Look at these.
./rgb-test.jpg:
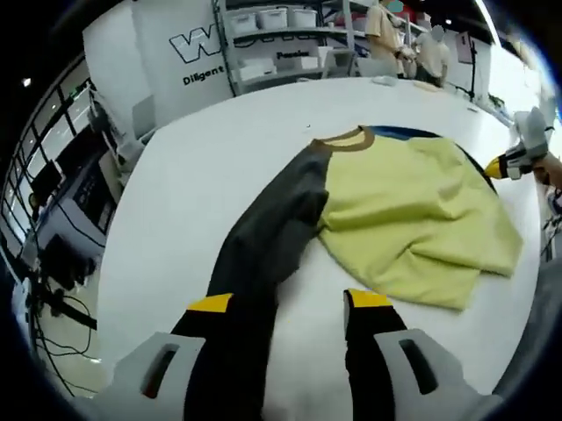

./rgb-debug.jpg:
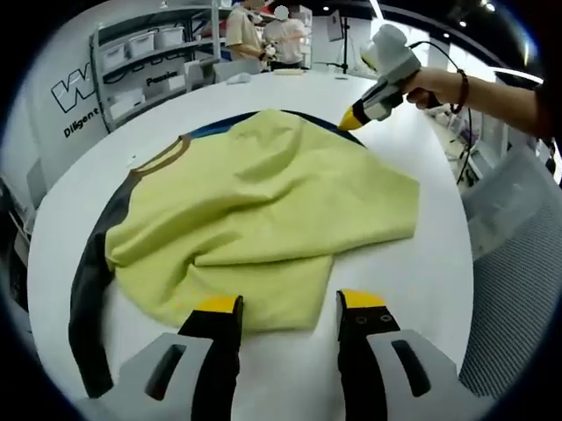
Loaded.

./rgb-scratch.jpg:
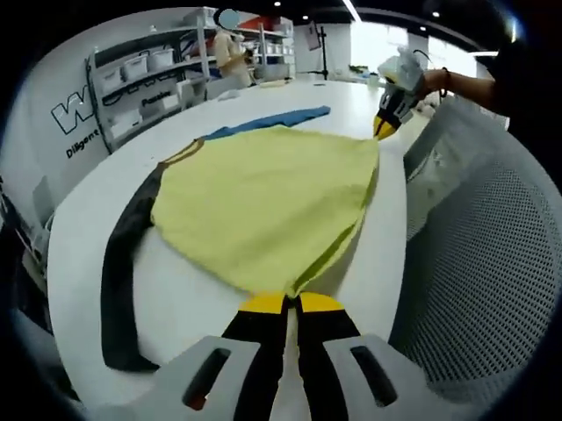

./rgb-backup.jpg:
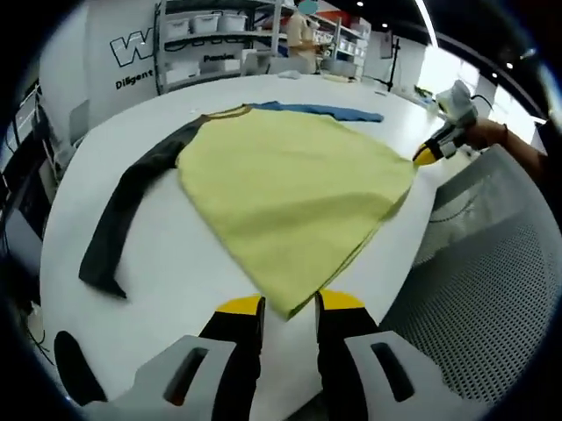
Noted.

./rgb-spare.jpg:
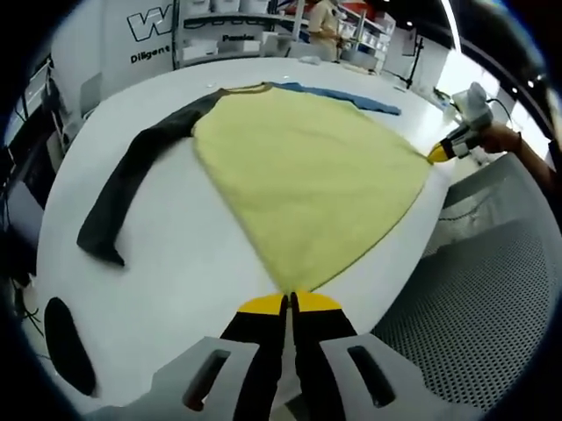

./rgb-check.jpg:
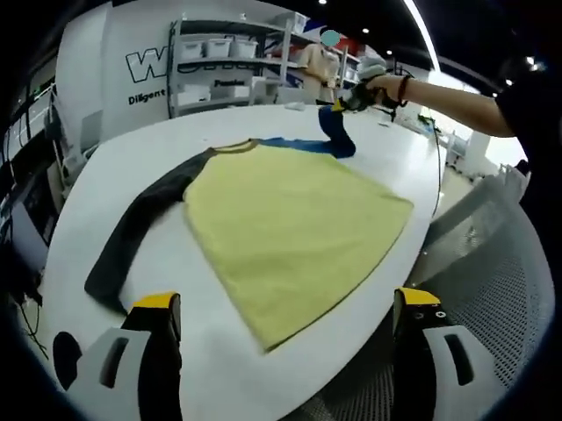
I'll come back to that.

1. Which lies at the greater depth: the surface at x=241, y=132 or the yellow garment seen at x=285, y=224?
It's the surface at x=241, y=132.
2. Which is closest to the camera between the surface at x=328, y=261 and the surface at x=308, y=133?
The closer one is the surface at x=328, y=261.
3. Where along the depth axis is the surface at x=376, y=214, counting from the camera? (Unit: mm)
291 mm.
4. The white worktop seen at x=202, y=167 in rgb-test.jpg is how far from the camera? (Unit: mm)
Roughly 273 mm.
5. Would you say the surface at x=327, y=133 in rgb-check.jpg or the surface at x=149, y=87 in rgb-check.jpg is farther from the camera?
That would be the surface at x=149, y=87 in rgb-check.jpg.
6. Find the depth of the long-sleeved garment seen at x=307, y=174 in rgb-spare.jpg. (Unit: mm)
About 202 mm.
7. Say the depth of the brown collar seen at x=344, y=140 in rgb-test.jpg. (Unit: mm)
Close to 242 mm.
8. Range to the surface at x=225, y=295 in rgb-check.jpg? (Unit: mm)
It's about 168 mm away.
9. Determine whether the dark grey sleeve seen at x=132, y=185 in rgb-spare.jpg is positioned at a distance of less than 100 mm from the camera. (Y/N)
N.
